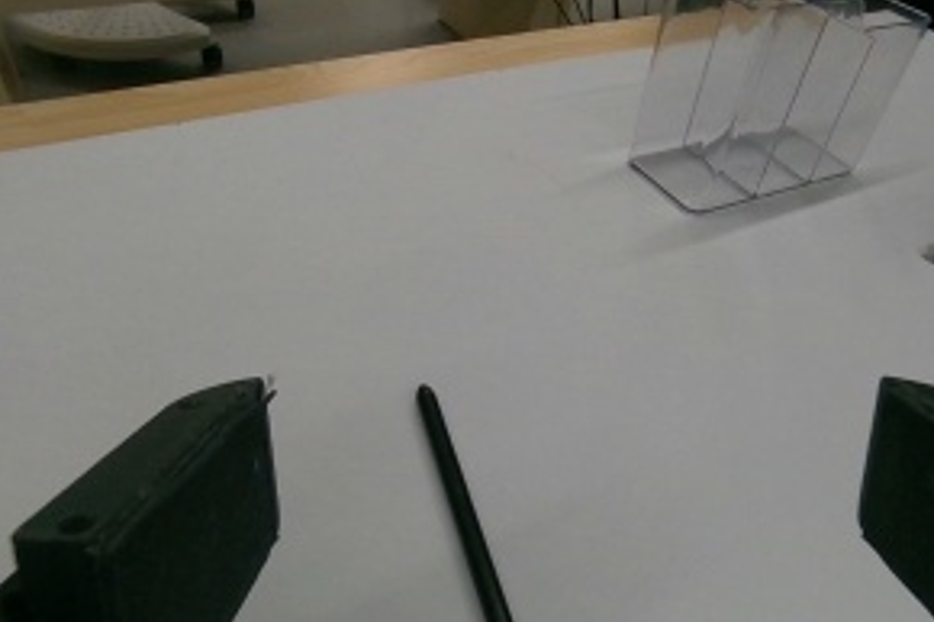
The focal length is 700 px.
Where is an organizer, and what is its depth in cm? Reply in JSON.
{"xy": [777, 56], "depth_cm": 30.4}
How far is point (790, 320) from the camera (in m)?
0.30
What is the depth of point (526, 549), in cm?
21.5
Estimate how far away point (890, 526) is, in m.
0.09
